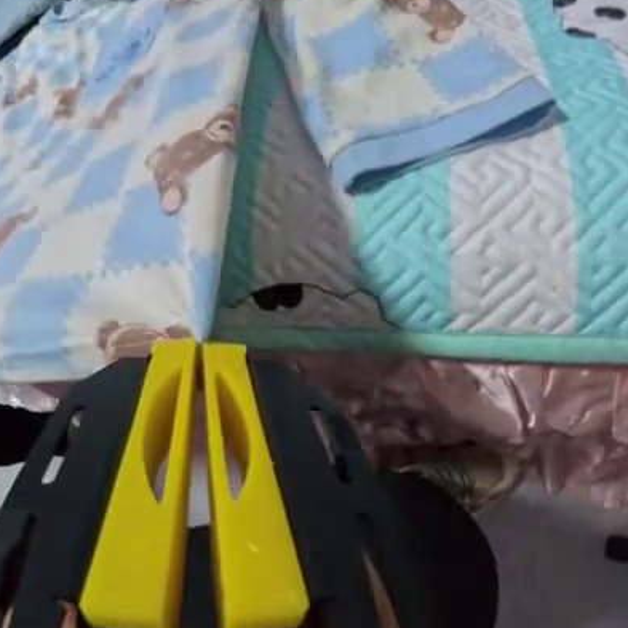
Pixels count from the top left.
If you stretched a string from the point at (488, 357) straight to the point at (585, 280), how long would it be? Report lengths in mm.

74 millimetres

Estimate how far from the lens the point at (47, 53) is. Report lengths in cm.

58.9 centimetres

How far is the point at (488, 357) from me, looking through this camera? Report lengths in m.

0.275 metres

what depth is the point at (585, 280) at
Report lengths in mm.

243 millimetres

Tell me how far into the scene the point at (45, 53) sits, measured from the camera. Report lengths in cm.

59.1 centimetres

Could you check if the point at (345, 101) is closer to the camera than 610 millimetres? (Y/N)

Y

